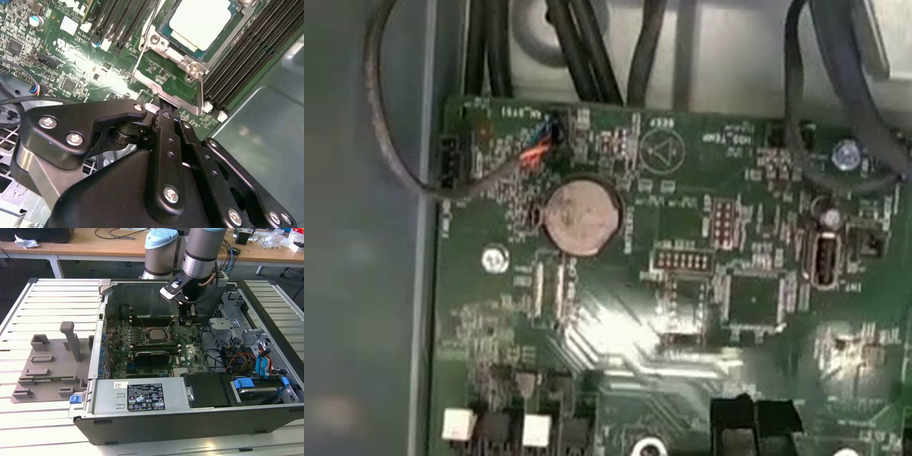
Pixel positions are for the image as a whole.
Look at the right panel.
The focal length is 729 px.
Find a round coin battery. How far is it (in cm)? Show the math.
Position in the image: (584, 216)
Edges: (554, 243), (610, 187)
Size in pixels = sqrt((610 - 554)^2 + (243 - 187)^2) = 79 px
Physical size ≈ 2.2 cm
Distance = focal length * physical size / size in pixels = 729 * 2.2 / 79 = 20.3 cm
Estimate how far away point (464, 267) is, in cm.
20.4
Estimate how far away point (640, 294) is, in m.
0.205
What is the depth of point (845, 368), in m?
0.208
